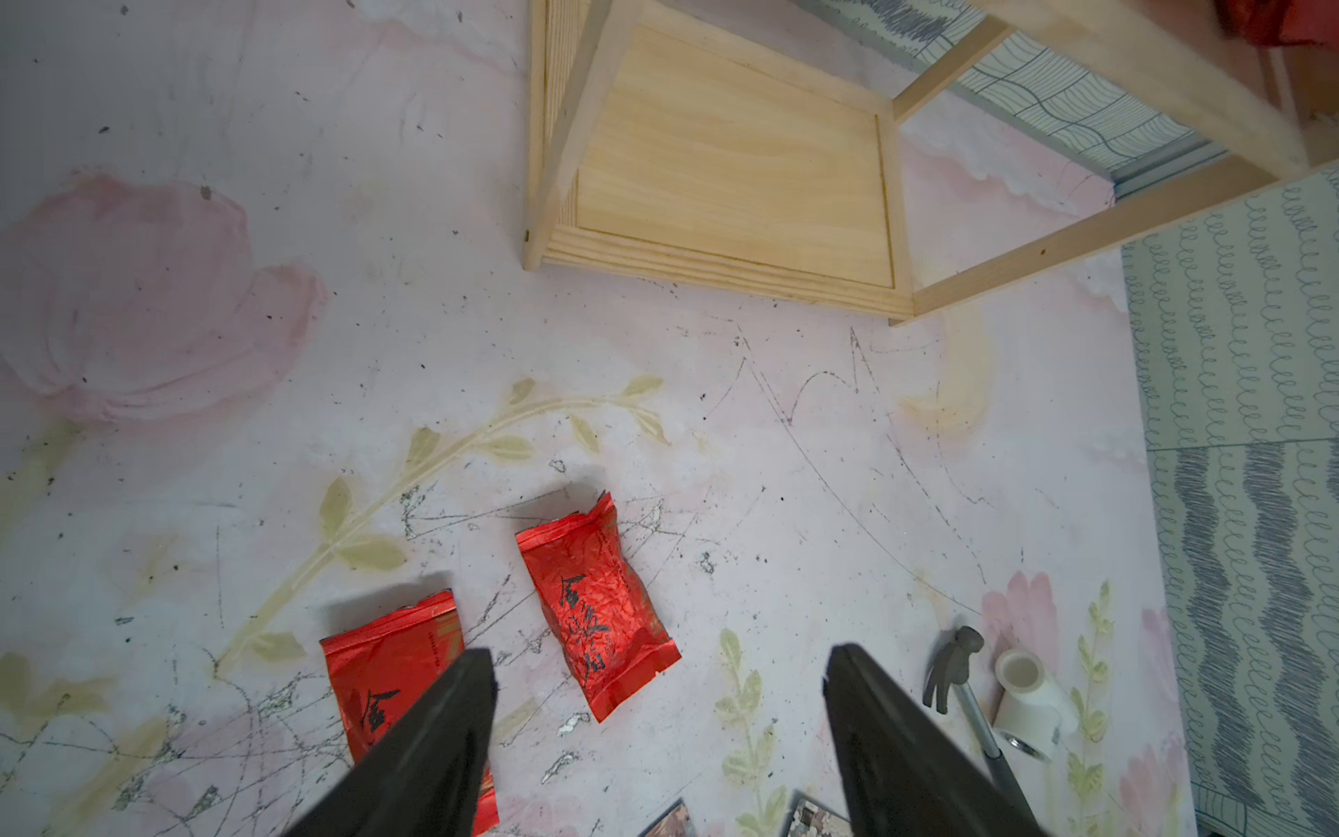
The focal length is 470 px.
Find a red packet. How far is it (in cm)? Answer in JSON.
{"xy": [621, 649], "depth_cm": 24.3}
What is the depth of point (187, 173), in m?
0.219
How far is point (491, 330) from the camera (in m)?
0.265
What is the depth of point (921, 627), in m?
0.361
